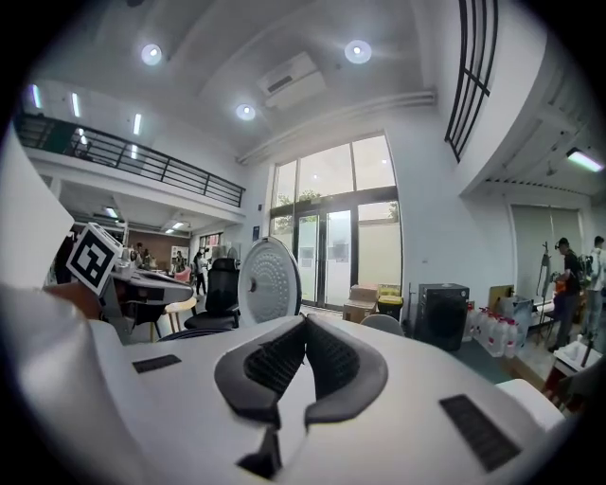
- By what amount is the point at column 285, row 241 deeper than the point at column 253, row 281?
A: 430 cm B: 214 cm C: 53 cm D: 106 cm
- A
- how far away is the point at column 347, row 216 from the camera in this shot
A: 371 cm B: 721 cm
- A
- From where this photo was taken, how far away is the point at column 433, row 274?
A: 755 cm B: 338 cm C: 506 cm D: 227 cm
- D
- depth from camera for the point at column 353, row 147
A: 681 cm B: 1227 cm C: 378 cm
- C
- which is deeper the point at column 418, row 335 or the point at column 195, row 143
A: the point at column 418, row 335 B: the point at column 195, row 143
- B
